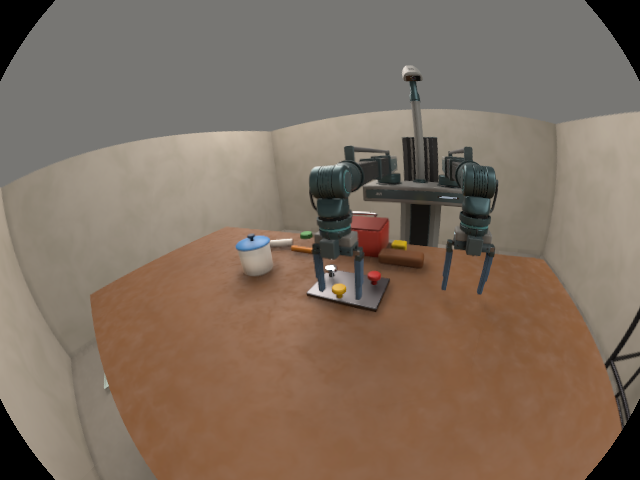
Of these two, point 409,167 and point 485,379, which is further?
point 409,167

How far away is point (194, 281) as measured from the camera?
2.082 ft

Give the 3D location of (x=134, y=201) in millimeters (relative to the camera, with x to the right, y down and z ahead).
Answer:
(-1833, -380, 1548)

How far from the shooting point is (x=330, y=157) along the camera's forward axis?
283.7cm

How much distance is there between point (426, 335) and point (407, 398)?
0.470 ft

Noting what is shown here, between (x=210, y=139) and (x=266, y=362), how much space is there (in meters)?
2.707

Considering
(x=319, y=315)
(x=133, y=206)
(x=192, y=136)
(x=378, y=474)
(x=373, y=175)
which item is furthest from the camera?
(x=192, y=136)

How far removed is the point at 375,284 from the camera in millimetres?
518

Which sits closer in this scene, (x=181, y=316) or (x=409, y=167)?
(x=181, y=316)

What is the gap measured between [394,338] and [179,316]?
522 mm

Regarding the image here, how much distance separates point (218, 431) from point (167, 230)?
2.322 meters

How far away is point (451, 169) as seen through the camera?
0.589 m

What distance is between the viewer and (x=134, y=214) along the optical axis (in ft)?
5.137

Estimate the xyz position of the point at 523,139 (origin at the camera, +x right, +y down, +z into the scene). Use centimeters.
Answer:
(235.1, -116.1, 149.0)

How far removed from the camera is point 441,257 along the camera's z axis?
24.52 inches

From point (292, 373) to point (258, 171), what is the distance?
3134 mm

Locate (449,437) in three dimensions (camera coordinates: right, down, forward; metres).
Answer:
(0.171, 0.261, 0.160)

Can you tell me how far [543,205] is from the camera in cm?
158.9

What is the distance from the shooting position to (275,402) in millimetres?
259

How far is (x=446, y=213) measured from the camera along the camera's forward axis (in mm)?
2343

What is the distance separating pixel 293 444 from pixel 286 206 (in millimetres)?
3480

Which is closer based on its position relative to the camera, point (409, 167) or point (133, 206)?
point (409, 167)

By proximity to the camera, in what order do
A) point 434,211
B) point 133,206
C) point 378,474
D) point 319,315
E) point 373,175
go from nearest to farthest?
point 378,474, point 319,315, point 373,175, point 434,211, point 133,206
